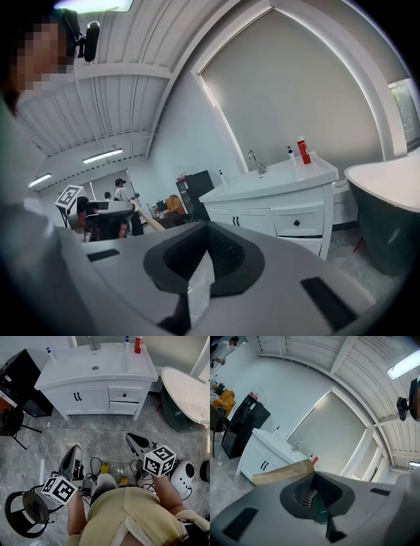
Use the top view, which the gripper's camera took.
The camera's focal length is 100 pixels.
- Estimate the camera's range to the spot at pixel [197, 142].
1. 0.8 m
2. 1.5 m
- 2. 1.5 m
- Out of the spot at pixel [235, 158] and the spot at pixel [130, 106], which one is the farther away?
1. the spot at pixel [235, 158]
2. the spot at pixel [130, 106]
- 2. the spot at pixel [130, 106]
- Which of the spot at pixel [241, 96] and the spot at pixel [180, 118] is the camera farther from?
1. the spot at pixel [180, 118]
2. the spot at pixel [241, 96]
- 1. the spot at pixel [180, 118]
- What's the distance from my viewpoint to the spot at pixel [138, 190]?
1. 2.3 m
2. 3.3 m
3. 1.1 m
4. 1.6 m
- 2. 3.3 m
- How far is the spot at pixel [220, 132] from where the picture was taken?
1. 1.2 m
2. 2.0 m
- 1. 1.2 m
- Compute the norm of the vector from the spot at pixel [220, 132] to the spot at pixel [235, 158].
1. 1.3 m
2. 2.4 m
3. 0.4 m
4. 0.7 m
- 3. 0.4 m
- Q: distance between the spot at pixel [197, 142] and the spot at pixel [180, 118]?
1. 1.3 m
2. 0.6 m
- 2. 0.6 m
